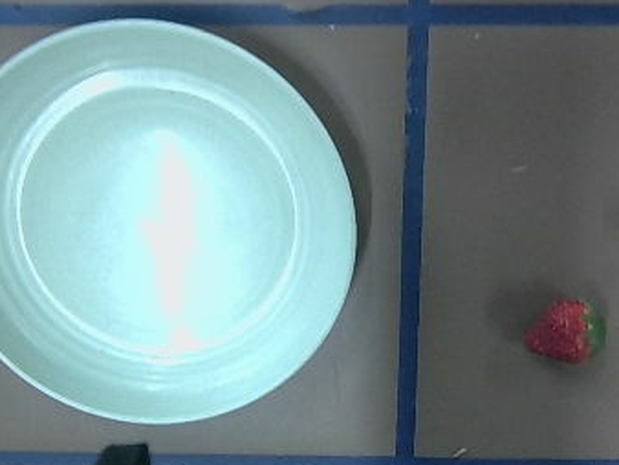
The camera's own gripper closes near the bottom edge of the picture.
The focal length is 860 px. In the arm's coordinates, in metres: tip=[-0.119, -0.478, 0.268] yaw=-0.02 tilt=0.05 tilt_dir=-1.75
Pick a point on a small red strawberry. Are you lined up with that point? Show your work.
Small red strawberry: pixel (570, 334)
Spot straight below the gripper: (385, 193)
Offset right in the image ≈ 0.088 m
Offset up in the image ≈ -0.064 m
Image right, in the arm's axes = (cos(yaw), sin(yaw)) = (cos(-0.02), sin(-0.02)) = (1.000, -0.020)
Image up, in the arm's axes = (-sin(yaw), cos(yaw)) = (0.020, 1.000)
Move = offset right * image right + offset up * image up = 0.088 * (1.000, -0.020) + (-0.064) * (0.020, 1.000) = (0.087, -0.066) m
Goal = tip + move = (-0.119, -0.478) + (0.087, -0.066) = (-0.032, -0.544) m
Distance to move = sqrt(0.087^2 + (-0.066)^2) = 0.109 m
Lined up (within 0.02 m)? 0.109 >= 0.02, so no
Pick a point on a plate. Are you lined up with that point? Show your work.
Plate: pixel (145, 218)
Spot straight below the gripper: (385, 193)
Offset right in the image ≈ -0.119 m
Offset up in the image ≈ -0.010 m
Image right, in the arm's axes = (cos(yaw), sin(yaw)) = (cos(-0.02), sin(-0.02)) = (1.000, -0.020)
Image up, in the arm's axes = (-sin(yaw), cos(yaw)) = (0.020, 1.000)
Move = offset right * image right + offset up * image up = -0.119 * (1.000, -0.020) + (-0.010) * (0.020, 1.000) = (-0.119, -0.008) m
Goal = tip + move = (-0.119, -0.478) + (-0.119, -0.008) = (-0.238, -0.486) m
Distance to move = sqrt((-0.119)^2 + (-0.008)^2) = 0.119 m
Lined up (within 0.02 m)? 0.119 >= 0.02, so no
